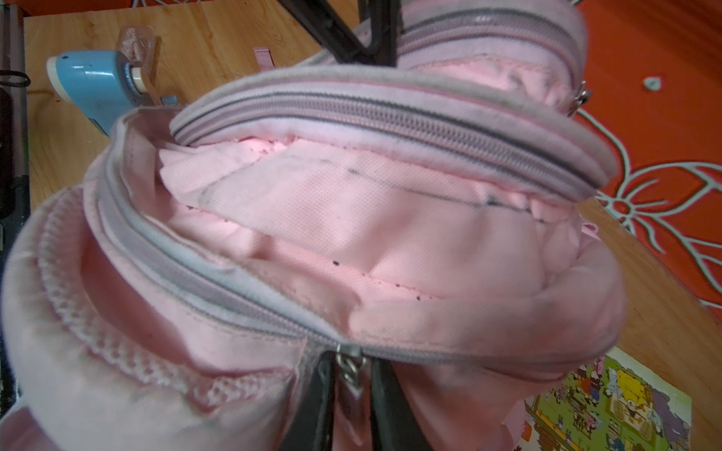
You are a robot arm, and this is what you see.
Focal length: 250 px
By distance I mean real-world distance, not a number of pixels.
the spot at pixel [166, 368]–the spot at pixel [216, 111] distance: 92 millimeters
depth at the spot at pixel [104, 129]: 321 millimeters
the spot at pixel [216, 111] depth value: 107 millimeters
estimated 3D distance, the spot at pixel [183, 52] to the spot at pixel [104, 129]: 197 millimeters
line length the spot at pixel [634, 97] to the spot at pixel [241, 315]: 564 millimeters
